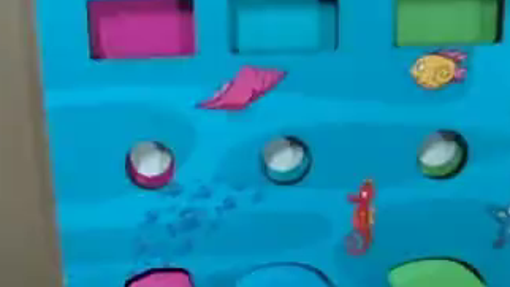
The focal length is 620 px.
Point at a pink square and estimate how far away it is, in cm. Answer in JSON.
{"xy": [154, 26], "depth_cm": 14.8}
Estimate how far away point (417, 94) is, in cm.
14.8
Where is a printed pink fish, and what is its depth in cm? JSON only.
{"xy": [252, 81], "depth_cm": 14.8}
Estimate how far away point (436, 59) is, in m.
0.15
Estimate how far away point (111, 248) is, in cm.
15.8
